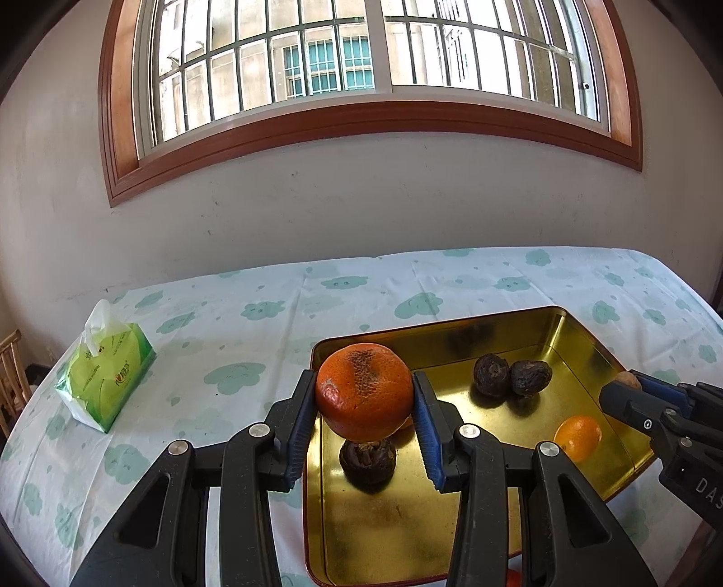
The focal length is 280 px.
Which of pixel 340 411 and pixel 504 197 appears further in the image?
pixel 504 197

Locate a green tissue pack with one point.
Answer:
(106, 373)

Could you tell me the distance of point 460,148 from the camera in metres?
0.487

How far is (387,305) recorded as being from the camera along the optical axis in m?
0.349

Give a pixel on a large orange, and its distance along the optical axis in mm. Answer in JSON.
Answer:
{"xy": [364, 391], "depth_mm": 99}

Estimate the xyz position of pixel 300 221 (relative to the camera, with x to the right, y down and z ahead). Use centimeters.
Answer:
(-13.6, -18.3, 57.0)

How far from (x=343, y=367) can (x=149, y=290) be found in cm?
58.7

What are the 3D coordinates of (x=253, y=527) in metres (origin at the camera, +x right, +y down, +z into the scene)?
(-0.023, 0.046, 0.041)

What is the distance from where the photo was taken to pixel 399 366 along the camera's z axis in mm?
111

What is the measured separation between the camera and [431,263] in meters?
0.439

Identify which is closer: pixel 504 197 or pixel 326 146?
pixel 326 146

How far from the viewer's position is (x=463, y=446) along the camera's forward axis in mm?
72

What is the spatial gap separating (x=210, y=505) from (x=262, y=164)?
0.583 m

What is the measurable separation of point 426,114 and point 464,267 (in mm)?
321

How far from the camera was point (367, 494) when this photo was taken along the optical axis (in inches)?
6.05

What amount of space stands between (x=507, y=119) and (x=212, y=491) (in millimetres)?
738

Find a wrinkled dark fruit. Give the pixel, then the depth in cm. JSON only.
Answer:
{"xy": [367, 461], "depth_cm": 15.4}

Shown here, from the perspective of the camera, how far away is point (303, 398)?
9.7cm

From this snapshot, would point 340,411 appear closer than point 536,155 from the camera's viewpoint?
Yes

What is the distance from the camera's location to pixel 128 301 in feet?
1.464
